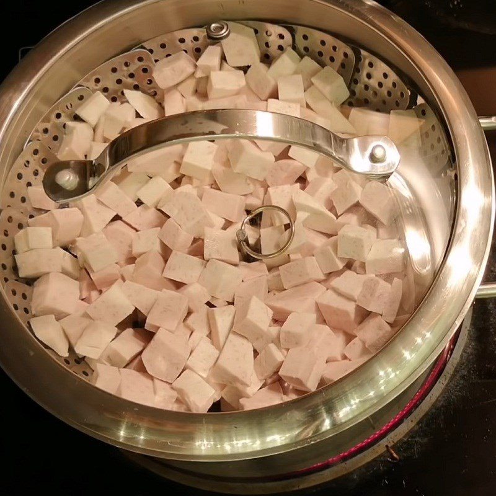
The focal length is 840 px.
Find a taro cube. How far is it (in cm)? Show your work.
Pixel: (61, 224)
Edge pixels: (28, 221), (82, 226)
Size in the image = √((82 − 28)² + (226 − 221)²) = 54 px
Real size ≈ 3.2 cm
Depth = focal length × real size ÷ size in the image = 840 × 3.2 ÷ 54 = 49.8 cm
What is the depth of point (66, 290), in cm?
48.2
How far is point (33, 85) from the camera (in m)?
0.477
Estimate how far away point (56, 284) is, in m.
0.479
